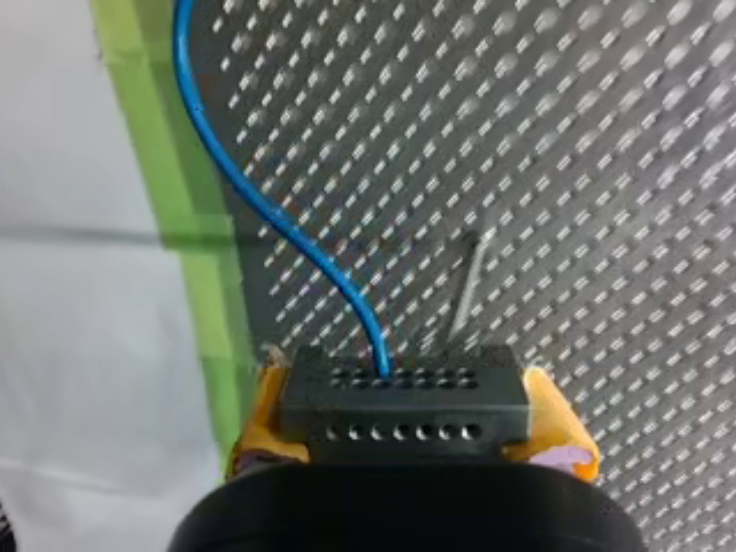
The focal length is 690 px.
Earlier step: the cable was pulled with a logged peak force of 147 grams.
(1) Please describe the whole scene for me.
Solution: The camera looks down on a shiny, silver textured surface with green tape along its left side and a pale surface beyond that. A blue cable curves down from the top towards a dark block with rows of holes, which has orange-yellow pieces on either side. A rounded black shape fills the bottom of the view.
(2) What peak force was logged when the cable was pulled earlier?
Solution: 147 grams
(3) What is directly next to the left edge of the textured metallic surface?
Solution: A strip of green tape
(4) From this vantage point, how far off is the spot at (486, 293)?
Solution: It's about 16.0 inches away.
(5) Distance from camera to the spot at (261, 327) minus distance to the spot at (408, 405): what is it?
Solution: by 13.8 inches
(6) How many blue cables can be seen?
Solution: There is one blue cable.
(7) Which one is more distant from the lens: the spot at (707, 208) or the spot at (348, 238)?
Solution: The spot at (348, 238), by depth.
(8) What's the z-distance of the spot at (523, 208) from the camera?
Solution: It's about 14.8 inches away.
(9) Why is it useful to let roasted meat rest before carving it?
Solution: Resting helps the meat hold on to its juices when it is cut.
